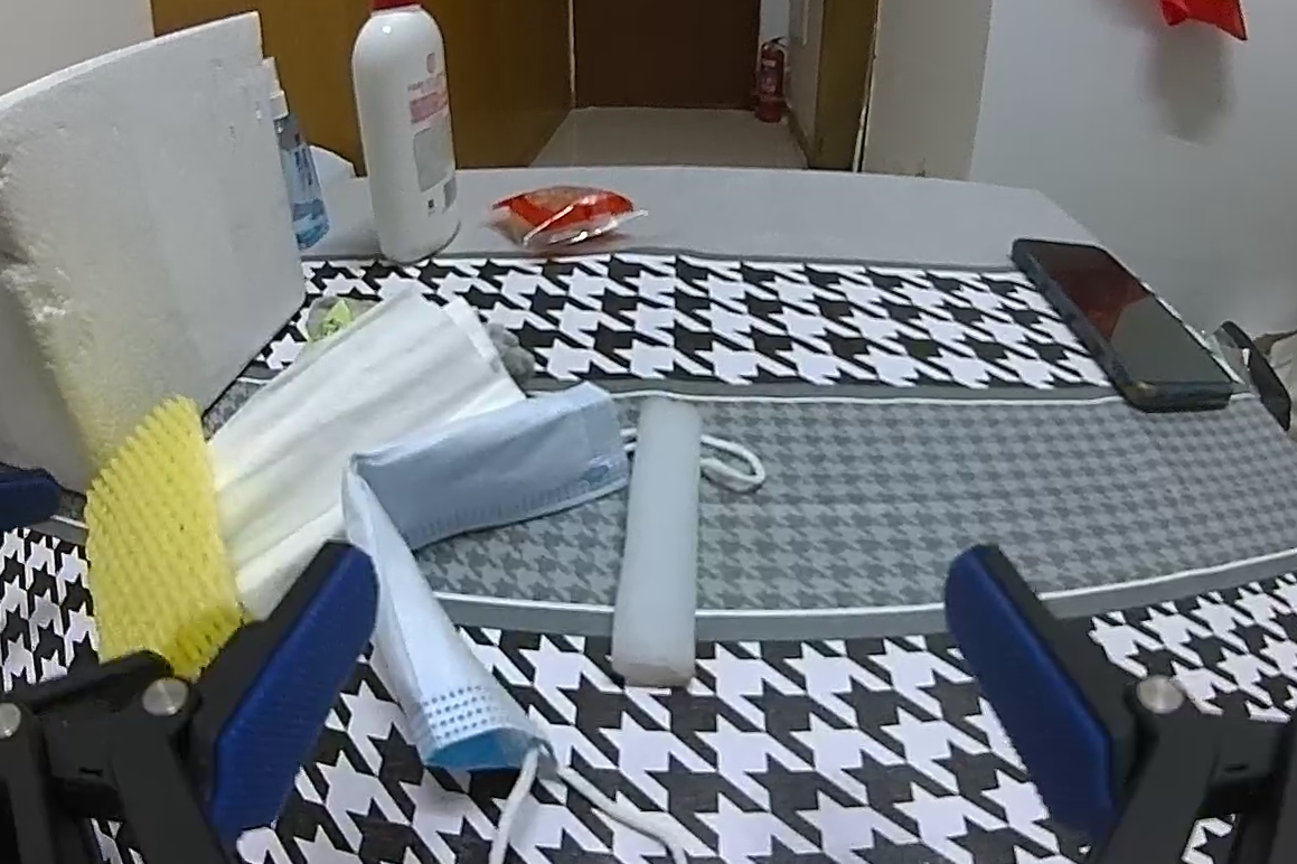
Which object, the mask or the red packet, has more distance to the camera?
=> the red packet
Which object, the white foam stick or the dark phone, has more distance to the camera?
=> the dark phone
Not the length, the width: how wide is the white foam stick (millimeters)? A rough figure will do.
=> about 22 millimeters
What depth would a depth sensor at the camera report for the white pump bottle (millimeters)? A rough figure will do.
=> about 342 millimeters
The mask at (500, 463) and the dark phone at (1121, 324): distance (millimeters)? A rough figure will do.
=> about 314 millimeters
